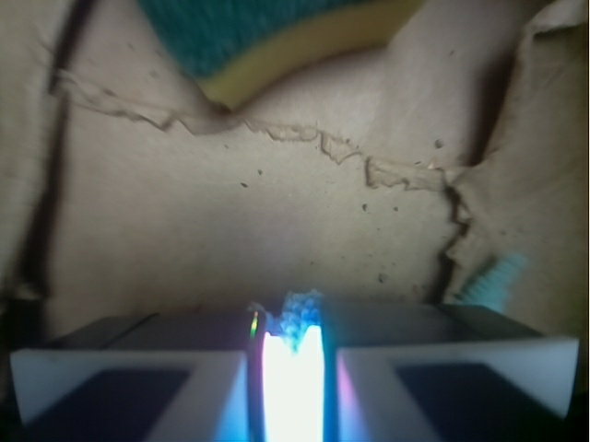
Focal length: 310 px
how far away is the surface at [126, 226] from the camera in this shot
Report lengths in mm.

70 millimeters.

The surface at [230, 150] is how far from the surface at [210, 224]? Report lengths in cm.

1.9 centimeters.

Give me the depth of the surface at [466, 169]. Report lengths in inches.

2.9 inches.

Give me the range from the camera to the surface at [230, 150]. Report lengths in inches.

2.9 inches.

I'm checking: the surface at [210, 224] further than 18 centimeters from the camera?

No.

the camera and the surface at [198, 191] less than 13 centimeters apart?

Yes.

